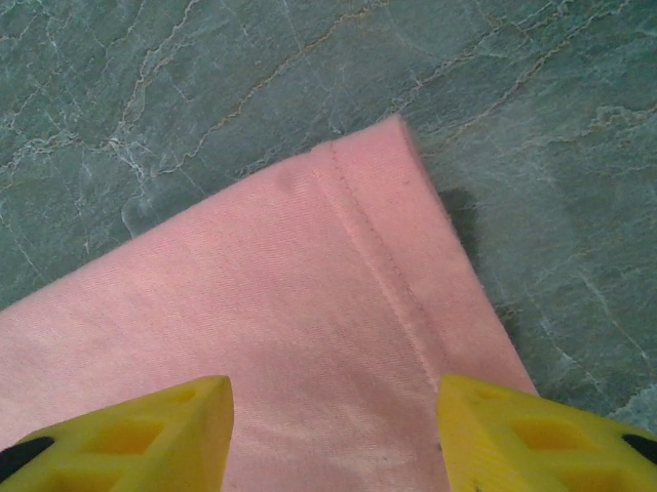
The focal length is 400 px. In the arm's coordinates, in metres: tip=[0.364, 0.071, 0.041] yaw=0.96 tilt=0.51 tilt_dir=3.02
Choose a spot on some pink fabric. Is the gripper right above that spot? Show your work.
Pink fabric: pixel (318, 284)
Where the gripper would land: (347, 373)
Gap right in the image ≈ -0.007 m
Gap up in the image ≈ 0.023 m
Image right, in the arm's axes = (cos(yaw), sin(yaw)) = (cos(0.96), sin(0.96)) = (0.574, 0.819)
Image up, in the arm's axes = (-sin(yaw), cos(yaw)) = (-0.819, 0.574)
Move = gap right × image right + gap up × image up = -0.007 × (0.574, 0.819) + 0.023 × (-0.819, 0.574) = (-0.023, 0.007) m
Goal = tip + move = (0.364, 0.071) + (-0.023, 0.007) = (0.341, 0.078) m
Distance to move = √((-0.023)² + 0.007²) = 0.024 m
Lined up (within 0.02 m)? 0.024 ≥ 0.02, so no
